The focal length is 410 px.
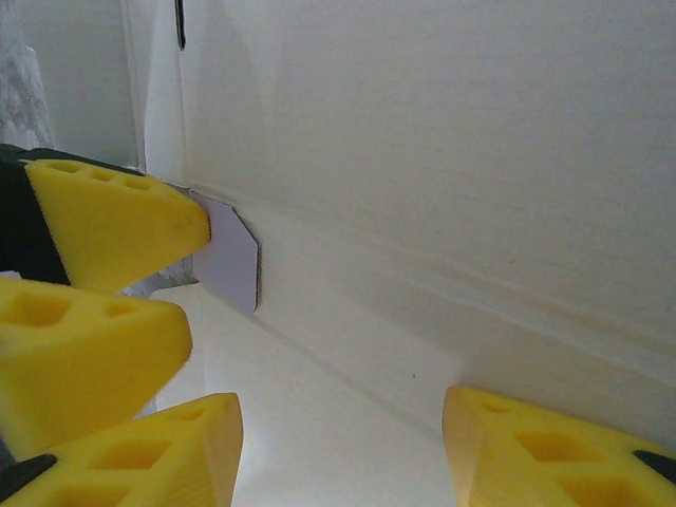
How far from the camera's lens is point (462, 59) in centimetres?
8.0

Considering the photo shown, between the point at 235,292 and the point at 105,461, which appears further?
the point at 235,292

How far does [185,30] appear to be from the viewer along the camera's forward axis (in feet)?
0.493

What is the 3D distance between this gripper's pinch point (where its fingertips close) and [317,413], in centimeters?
4.7

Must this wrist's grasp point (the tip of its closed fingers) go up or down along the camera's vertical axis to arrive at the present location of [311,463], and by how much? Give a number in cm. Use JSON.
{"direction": "down", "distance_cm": 3.8}

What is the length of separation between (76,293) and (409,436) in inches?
3.44

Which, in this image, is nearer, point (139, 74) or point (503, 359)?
point (503, 359)

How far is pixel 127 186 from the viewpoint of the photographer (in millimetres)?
155

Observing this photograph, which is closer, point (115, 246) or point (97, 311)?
point (97, 311)

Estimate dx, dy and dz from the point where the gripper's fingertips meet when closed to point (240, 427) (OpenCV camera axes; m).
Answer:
(-0.024, 0.004, 0.000)

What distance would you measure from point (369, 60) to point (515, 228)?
0.051m

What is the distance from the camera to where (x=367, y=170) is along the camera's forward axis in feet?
0.336

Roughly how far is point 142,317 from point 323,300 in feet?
0.169

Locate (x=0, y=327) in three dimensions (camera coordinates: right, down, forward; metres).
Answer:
(-0.060, 0.013, 0.073)

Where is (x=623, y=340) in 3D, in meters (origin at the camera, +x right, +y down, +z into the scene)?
(0.048, 0.015, 0.069)

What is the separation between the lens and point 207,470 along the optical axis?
0.072m

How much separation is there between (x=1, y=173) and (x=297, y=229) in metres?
0.098

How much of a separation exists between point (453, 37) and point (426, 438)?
0.093 m

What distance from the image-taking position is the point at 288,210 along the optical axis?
5.01 inches

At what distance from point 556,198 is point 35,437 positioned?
0.102 m

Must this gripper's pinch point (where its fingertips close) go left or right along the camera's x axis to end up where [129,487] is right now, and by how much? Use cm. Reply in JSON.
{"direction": "left", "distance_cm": 3.1}

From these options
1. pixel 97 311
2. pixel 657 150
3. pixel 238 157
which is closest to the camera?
pixel 657 150

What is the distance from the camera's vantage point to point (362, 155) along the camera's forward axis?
0.102 metres

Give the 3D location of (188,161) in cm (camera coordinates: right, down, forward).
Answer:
(-6.1, -3.8, 16.8)

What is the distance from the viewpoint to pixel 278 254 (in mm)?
135

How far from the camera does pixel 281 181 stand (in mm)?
127

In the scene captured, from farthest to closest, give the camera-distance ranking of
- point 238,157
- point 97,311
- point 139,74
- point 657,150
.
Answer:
point 139,74 → point 238,157 → point 97,311 → point 657,150
